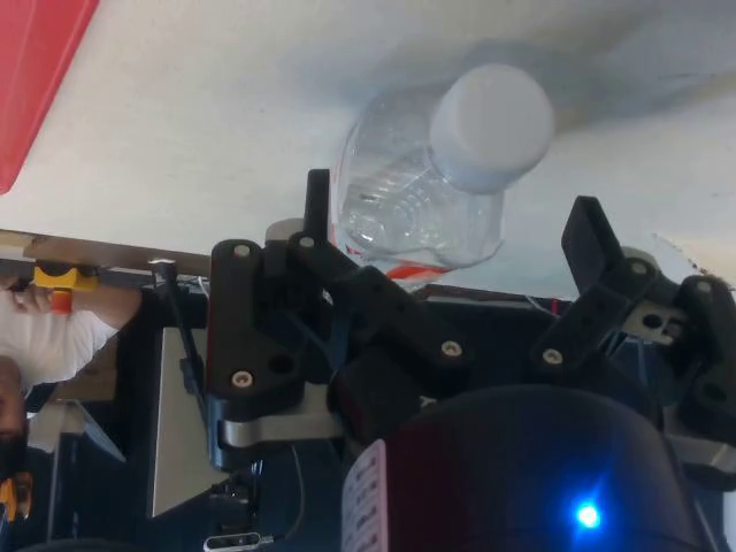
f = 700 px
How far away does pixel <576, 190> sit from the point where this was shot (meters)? 0.356 meters
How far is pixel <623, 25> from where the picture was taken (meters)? 0.185 meters
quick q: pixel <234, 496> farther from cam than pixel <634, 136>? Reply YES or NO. YES
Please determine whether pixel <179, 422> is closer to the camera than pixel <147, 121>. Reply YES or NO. NO
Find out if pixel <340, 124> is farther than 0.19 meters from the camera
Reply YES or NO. YES
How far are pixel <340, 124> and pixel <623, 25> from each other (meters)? 0.118 meters
